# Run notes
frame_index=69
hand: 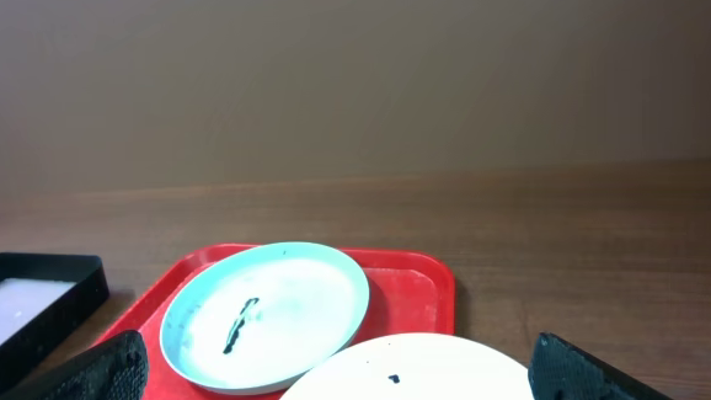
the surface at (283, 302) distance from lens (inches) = 15.1
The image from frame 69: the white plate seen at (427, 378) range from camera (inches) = 10.8
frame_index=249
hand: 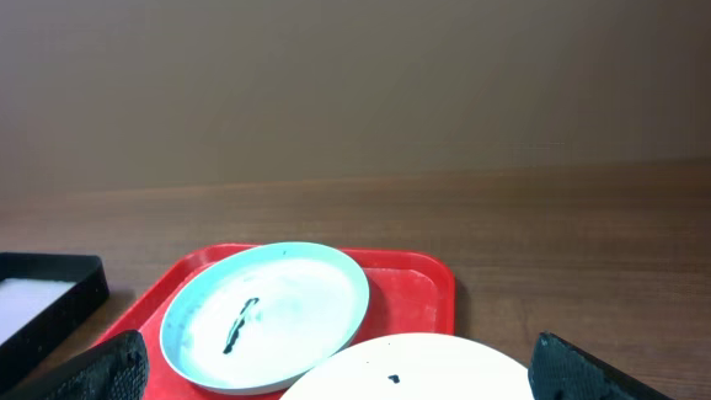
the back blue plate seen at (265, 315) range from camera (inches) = 14.5
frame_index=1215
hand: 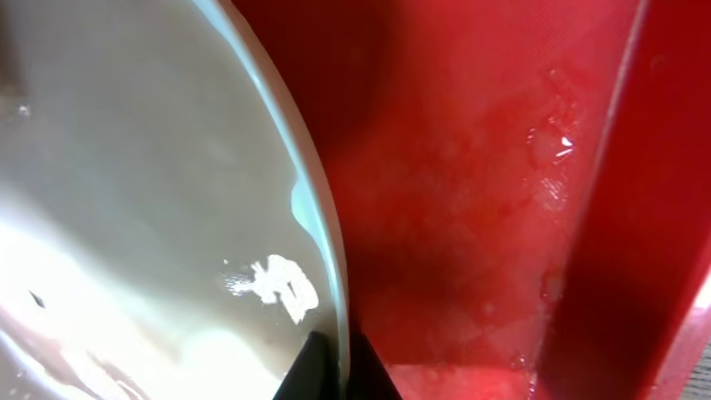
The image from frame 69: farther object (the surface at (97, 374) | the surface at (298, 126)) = surface at (298, 126)
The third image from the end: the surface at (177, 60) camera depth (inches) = 22.9
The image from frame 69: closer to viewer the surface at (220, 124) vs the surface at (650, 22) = surface at (650, 22)
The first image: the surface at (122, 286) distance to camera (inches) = 17.3
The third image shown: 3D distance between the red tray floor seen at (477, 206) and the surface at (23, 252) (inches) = 5.6
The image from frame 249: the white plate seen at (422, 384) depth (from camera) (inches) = 10.8
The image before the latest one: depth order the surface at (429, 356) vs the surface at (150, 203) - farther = surface at (150, 203)
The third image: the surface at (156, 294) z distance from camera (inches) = 4.4
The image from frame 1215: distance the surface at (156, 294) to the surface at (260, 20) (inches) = 3.2
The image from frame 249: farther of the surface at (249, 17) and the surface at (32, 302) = surface at (249, 17)
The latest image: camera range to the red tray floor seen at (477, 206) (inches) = 3.0
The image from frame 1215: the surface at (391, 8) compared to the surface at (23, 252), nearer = surface at (391, 8)
